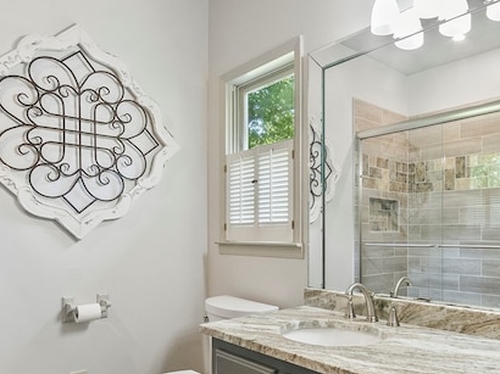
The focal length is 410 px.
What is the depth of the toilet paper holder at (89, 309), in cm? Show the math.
Edge pixels: (61, 310), (110, 306)
Physical size: about 24.5 cm
Size in the image = sqrt((110 - 61)^2 + (310 - 306)^2) = 49 px
Depth = focal length * physical size / size in the image = 410 * 24.5 / 49 = 205.0 cm
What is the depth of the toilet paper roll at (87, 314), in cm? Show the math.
Edge pixels: (73, 314), (102, 310)
Physical size: about 14.0 cm
Size in the image = sqrt((102 - 73)^2 + (314 - 310)^2) = 29 px
Depth = focal length * physical size / size in the image = 410 * 14.0 / 29 = 197.9 cm
